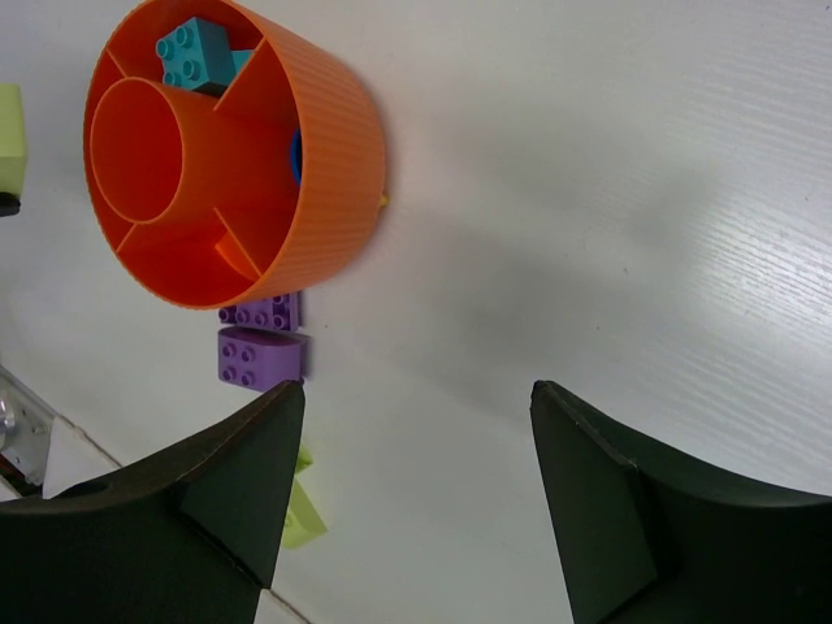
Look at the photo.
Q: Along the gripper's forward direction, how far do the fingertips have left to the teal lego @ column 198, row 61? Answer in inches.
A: Still 7.1 inches.
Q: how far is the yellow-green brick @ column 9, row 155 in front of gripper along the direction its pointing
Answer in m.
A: Estimated 0.102 meters.
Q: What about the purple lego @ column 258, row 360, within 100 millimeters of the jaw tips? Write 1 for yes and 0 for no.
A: 0
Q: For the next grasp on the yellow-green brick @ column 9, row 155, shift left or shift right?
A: Left, as far as I can tell.
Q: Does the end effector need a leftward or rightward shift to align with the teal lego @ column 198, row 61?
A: Pretty sure it's left.
